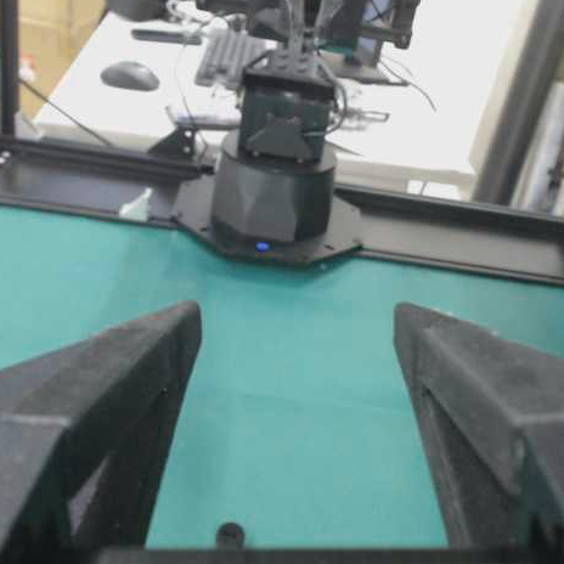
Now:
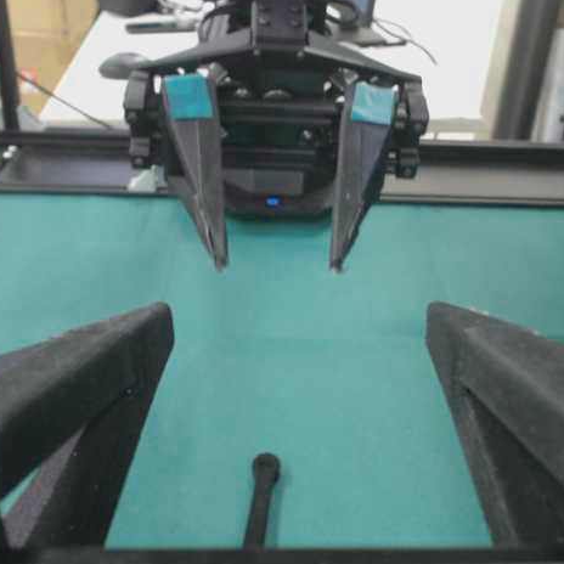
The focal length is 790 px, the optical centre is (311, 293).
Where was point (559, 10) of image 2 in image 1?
[559, 63]
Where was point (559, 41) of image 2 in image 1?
[556, 94]
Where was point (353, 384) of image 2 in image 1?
[324, 453]
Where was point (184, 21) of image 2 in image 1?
[190, 32]
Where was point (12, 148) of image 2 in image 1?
[6, 155]
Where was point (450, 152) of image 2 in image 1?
[439, 211]
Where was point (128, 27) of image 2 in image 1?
[134, 32]
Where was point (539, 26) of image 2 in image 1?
[538, 77]
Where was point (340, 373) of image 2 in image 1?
[313, 440]
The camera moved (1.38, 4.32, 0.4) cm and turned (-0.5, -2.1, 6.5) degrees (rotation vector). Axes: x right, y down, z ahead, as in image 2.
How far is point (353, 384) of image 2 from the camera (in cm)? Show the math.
In image 1: (324, 453)
Lens distortion: small
Without the rotation = (324, 453) rotated by (0.5, 2.1, -6.5) degrees = (371, 442)
Shift in y = 442 - 384 = 58 px
Pixels from centre = 442 - 293 = 149 px
Depth = (focal length * move down - pixels from centre * move ahead) / shift = (790 * 4.32 - 149 * 0.4) / 58 = (3412.8 - 59.6) / 58 = 3353.2 / 58 = 57.8 cm
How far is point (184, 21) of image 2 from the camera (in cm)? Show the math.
In image 1: (190, 32)
Lens distortion: small
Without the rotation = (190, 32) rotated by (0.5, 2.1, -6.5) degrees = (190, 40)
Shift in y = 40 - 21 = 19 px
Pixels from centre = 40 - 293 = -253 px
Depth = (focal length * move down - pixels from centre * move ahead) / shift = (790 * 4.32 - (-253) * 0.4) / 19 = (3412.8 - (-101.2)) / 19 = 3514 / 19 = 184.9 cm
